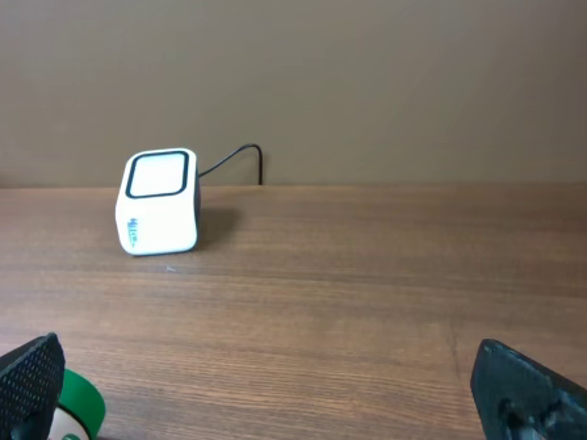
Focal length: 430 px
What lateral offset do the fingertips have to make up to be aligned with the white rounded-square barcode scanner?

0.126 m left

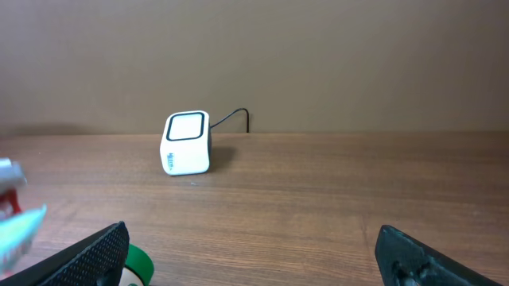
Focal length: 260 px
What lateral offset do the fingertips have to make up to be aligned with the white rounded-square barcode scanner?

0.125 m left

